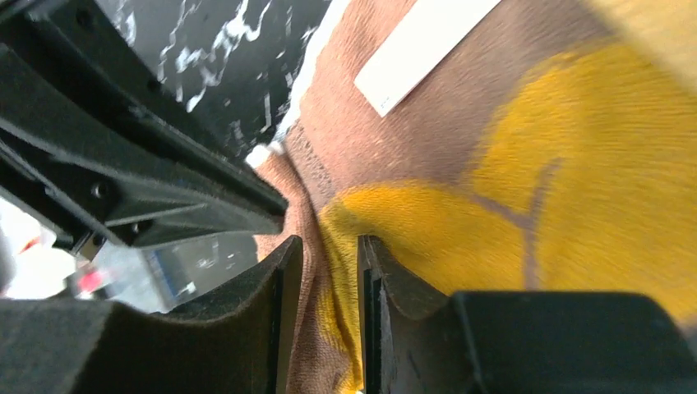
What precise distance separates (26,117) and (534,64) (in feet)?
0.512

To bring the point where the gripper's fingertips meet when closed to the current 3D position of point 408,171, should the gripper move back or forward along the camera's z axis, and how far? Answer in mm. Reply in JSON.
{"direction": "back", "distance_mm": 26}

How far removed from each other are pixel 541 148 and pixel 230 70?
17.6cm

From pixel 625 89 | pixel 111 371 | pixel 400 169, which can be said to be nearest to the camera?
pixel 111 371

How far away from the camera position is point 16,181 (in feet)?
0.468

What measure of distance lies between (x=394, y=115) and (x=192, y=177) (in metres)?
0.091

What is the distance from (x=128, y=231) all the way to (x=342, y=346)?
11.9 centimetres

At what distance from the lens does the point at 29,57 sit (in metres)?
0.128

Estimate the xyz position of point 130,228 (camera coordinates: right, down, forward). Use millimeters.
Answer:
(-108, 14, 175)

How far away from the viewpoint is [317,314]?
0.170 meters

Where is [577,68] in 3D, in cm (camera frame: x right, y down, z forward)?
(5.3, -3.1, 8.2)

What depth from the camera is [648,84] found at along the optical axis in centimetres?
7.5

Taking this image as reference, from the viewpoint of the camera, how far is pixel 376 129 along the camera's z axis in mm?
126

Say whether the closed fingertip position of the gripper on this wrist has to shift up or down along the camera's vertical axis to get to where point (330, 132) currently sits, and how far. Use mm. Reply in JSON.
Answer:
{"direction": "up", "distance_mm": 44}

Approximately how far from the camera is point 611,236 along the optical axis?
8.9 cm

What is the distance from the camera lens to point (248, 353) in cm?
7.1

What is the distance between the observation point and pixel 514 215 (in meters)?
0.104

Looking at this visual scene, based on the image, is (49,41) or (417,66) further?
(49,41)

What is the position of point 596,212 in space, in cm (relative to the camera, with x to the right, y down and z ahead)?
(6.3, 0.3, 8.9)

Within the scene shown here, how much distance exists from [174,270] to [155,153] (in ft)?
0.892

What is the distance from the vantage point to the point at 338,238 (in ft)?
0.515

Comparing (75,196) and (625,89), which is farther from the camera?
(75,196)

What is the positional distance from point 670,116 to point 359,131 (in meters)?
0.086

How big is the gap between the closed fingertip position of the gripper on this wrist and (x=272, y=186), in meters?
0.042

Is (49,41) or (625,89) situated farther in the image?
(49,41)

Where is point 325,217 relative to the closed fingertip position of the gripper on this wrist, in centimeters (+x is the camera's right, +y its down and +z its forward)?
(-0.2, -0.9, 1.0)

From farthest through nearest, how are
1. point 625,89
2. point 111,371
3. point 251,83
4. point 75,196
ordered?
point 251,83
point 75,196
point 625,89
point 111,371
